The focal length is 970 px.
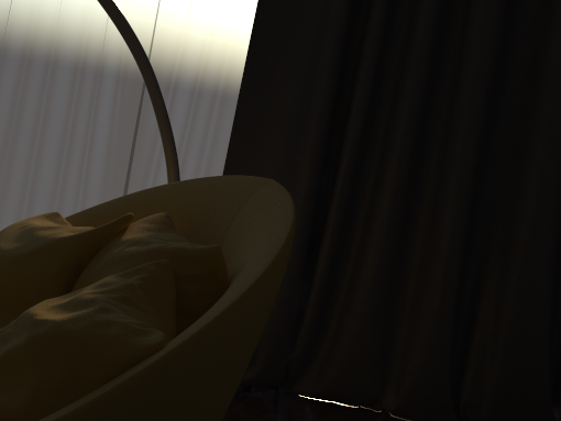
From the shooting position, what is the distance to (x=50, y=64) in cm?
468

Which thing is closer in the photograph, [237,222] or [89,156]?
[237,222]

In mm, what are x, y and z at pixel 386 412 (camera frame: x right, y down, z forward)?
(461, 874, 4222)

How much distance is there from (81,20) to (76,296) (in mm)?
2698

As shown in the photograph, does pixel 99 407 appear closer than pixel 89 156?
Yes

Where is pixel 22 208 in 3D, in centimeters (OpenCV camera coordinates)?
(-123, -1, 475)

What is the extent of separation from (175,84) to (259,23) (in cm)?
62

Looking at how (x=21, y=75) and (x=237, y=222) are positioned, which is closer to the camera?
(x=237, y=222)

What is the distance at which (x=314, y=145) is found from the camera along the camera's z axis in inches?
156

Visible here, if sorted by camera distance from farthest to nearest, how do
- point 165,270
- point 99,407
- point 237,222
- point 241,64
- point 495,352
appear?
point 241,64 → point 495,352 → point 237,222 → point 165,270 → point 99,407

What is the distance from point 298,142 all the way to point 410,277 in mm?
745

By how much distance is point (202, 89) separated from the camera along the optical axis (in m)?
4.48

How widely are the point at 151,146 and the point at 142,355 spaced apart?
272 centimetres

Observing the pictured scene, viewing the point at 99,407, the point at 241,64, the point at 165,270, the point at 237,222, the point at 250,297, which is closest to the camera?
the point at 99,407

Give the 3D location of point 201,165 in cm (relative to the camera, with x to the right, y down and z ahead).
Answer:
(-36, -21, 454)

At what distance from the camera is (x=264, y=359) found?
4101 millimetres

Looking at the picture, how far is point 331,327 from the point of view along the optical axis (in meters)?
4.19

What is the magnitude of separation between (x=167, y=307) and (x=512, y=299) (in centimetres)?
202

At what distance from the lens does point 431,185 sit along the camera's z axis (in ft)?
13.2

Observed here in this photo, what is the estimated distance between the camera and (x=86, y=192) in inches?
181

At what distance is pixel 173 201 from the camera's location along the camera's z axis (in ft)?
9.86

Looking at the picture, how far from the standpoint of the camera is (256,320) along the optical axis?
2.10 m

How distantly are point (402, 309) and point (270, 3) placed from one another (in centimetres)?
140
